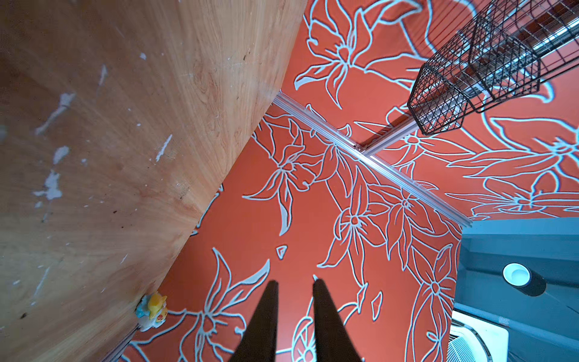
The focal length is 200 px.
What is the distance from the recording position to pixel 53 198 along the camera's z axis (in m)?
0.114

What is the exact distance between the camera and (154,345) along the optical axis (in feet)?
1.670

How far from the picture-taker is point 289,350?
1.905ft

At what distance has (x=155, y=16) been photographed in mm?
116

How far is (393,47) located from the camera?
1.491ft

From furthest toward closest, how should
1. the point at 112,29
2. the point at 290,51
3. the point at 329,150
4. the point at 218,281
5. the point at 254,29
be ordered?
1. the point at 329,150
2. the point at 218,281
3. the point at 290,51
4. the point at 254,29
5. the point at 112,29

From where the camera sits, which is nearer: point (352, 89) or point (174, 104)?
point (174, 104)

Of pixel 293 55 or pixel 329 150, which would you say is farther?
pixel 329 150

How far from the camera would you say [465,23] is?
367mm

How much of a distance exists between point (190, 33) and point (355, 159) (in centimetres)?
72.3

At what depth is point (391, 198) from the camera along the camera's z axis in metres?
0.798

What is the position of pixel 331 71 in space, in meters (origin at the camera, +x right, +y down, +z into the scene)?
(0.105, -0.271, 0.578)

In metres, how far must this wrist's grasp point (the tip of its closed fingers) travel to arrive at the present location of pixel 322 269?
0.622

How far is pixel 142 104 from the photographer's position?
5.54 inches

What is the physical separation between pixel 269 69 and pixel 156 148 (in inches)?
12.07

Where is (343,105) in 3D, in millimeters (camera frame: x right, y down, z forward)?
(161, -207, 662)

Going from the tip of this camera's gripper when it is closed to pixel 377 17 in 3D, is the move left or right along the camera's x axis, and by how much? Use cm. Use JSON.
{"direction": "right", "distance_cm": 17.4}

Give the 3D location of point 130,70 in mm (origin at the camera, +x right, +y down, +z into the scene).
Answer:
(-96, -57, 119)

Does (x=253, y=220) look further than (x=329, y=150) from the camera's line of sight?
No

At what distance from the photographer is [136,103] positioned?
13.6cm

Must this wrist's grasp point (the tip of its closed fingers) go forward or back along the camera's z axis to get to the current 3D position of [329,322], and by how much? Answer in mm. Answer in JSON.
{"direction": "back", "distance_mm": 24}

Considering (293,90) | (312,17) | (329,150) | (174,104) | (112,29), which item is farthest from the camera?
(329,150)

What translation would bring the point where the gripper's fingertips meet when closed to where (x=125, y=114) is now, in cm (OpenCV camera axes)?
(-10.9, -8.7, 3.8)

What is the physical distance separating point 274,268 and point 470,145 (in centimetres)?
65.1

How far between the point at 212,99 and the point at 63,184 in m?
0.158

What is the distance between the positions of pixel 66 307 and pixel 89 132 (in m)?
0.166

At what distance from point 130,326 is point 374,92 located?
0.763m
